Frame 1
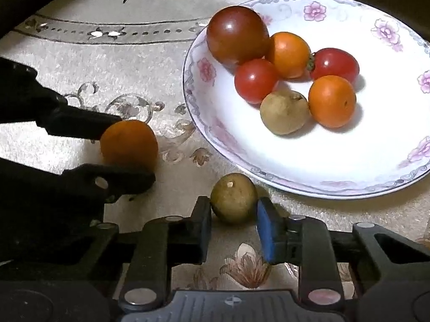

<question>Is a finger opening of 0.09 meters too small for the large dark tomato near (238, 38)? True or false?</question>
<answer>False</answer>
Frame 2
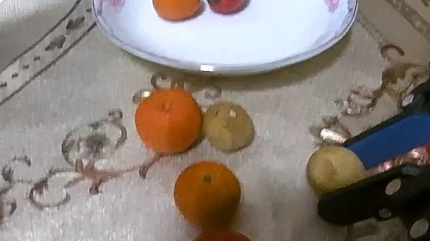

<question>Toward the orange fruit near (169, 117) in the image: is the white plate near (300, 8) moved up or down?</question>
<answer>Down</answer>
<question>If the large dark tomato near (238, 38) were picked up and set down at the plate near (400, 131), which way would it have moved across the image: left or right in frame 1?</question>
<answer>Right</answer>
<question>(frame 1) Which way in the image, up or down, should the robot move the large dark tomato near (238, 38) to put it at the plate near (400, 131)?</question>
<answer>Down</answer>
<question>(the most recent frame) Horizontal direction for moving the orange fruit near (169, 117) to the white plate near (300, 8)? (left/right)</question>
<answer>Right</answer>
